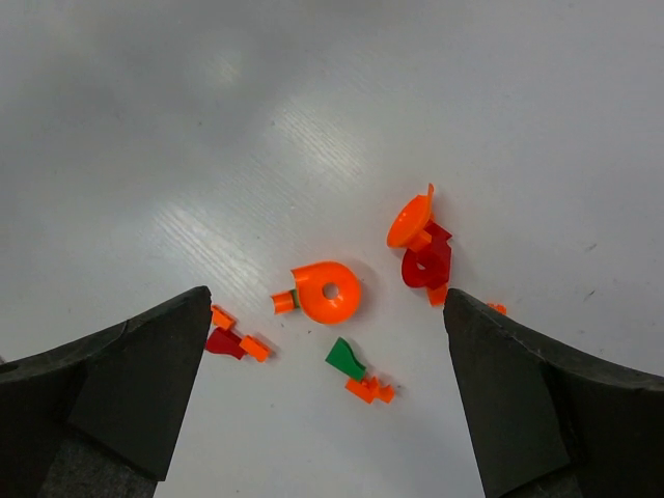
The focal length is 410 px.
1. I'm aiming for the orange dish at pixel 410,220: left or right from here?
right
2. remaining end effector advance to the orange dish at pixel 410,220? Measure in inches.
5.3
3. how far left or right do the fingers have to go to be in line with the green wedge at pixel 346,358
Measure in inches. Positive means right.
+0.4
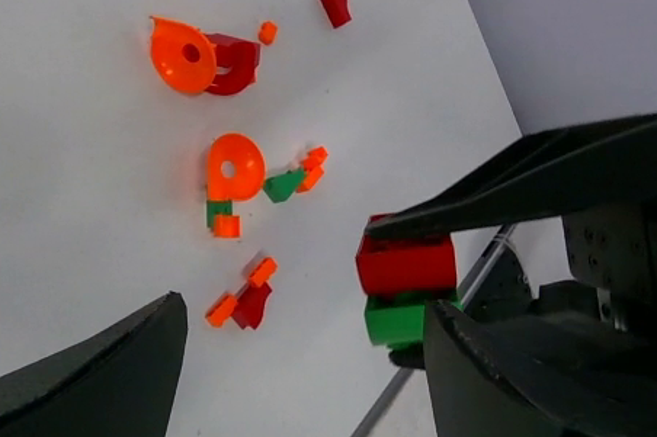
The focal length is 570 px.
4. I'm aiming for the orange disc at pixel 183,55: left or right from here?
left
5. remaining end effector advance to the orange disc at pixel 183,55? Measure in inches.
10.2
